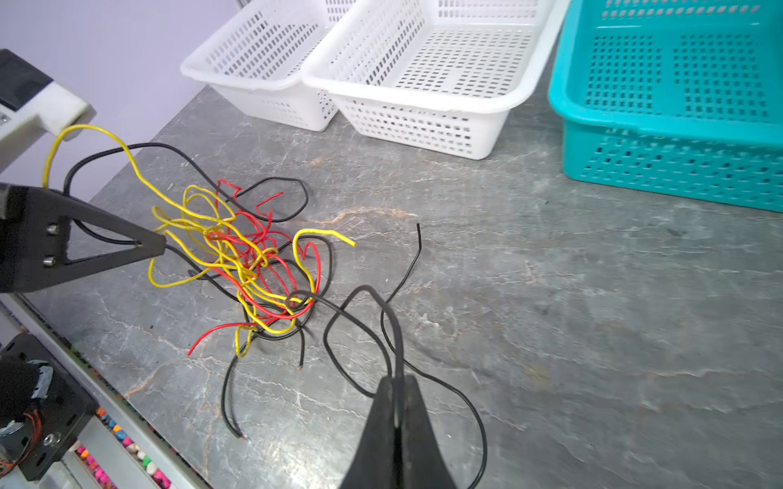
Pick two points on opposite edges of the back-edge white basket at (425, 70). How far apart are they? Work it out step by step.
Real size ≈ 24.6 cm
Edges: (303, 79), (538, 79)
Size in the image = 538 - 303 = 235 px
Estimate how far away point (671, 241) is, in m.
0.252
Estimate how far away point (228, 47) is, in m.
0.476
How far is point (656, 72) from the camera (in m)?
0.349
